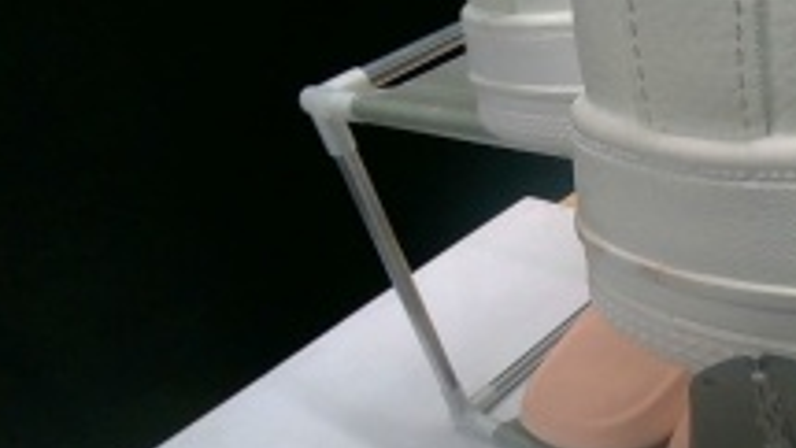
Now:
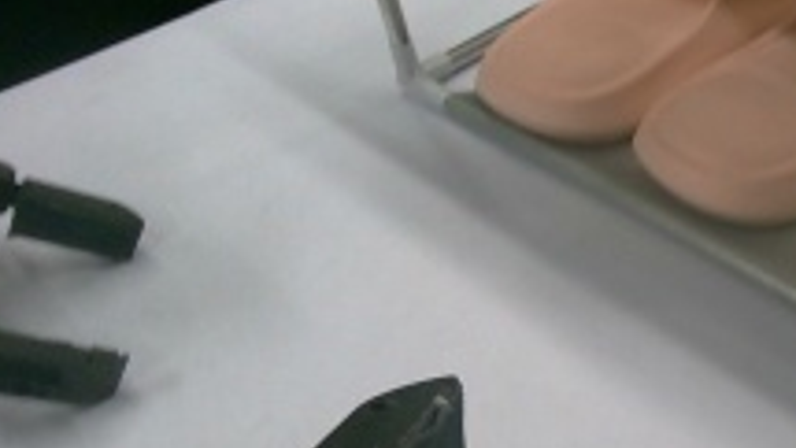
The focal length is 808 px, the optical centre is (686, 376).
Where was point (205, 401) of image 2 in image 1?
out of view
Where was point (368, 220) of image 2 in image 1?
out of view
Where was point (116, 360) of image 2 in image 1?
out of view
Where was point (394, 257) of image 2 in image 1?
out of view
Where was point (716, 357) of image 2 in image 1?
out of view
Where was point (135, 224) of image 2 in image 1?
out of view
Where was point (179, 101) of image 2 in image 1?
out of view
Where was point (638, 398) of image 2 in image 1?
out of view
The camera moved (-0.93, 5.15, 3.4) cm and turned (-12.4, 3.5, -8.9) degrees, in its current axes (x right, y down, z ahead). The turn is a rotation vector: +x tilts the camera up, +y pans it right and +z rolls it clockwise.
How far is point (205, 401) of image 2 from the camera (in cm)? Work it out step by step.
In image 1: out of view, so can't triangulate
Estimated depth ≈ 28.8 cm
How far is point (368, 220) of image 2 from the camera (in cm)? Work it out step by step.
In image 1: out of view, so can't triangulate
Estimated depth ≈ 34.4 cm
